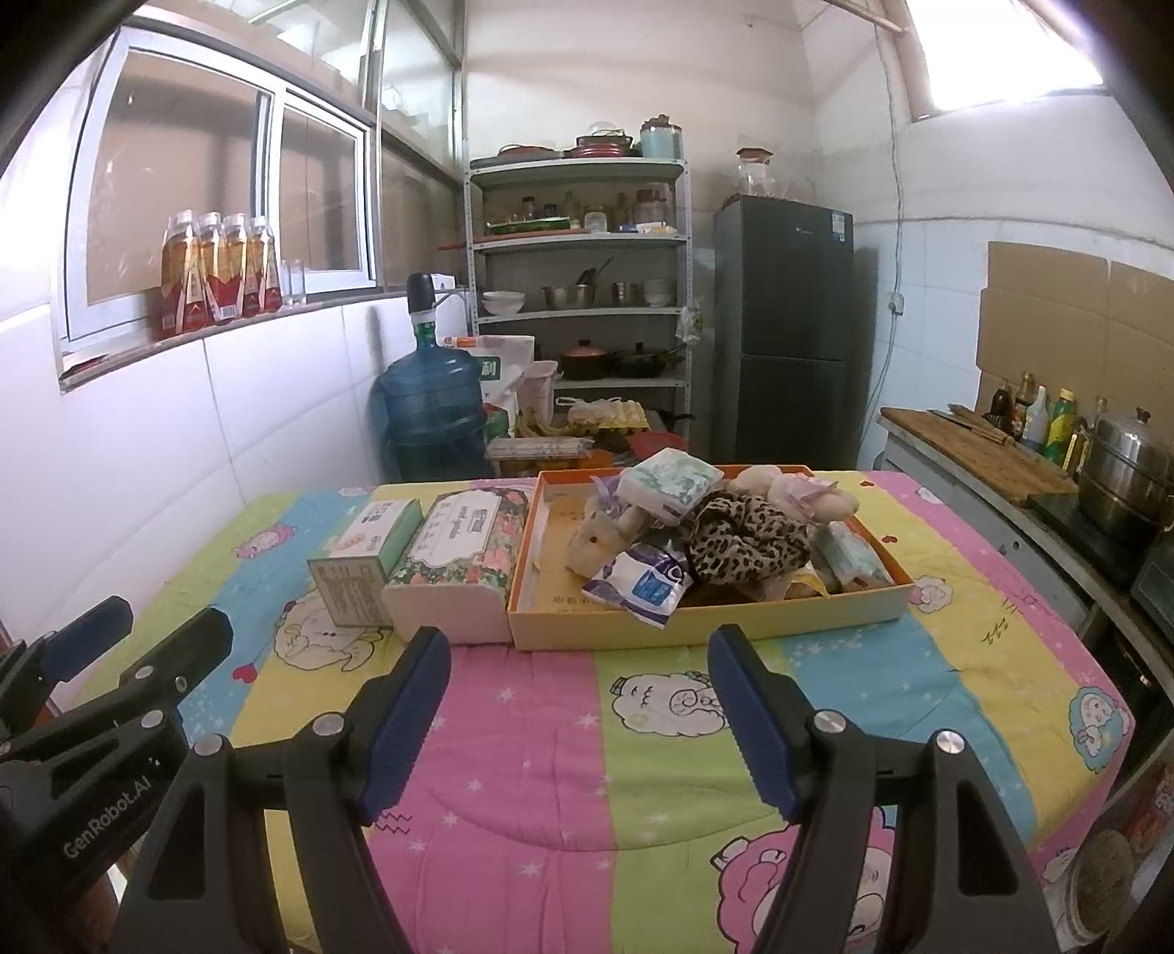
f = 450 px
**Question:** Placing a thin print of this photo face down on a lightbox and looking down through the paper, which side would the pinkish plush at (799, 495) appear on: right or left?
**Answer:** Left.

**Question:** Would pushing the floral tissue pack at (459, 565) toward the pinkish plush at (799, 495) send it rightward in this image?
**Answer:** Yes.

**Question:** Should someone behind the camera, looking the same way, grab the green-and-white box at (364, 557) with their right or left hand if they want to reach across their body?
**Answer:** Right.

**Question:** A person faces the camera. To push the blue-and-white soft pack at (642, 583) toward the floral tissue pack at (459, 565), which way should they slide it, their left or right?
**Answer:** Right.

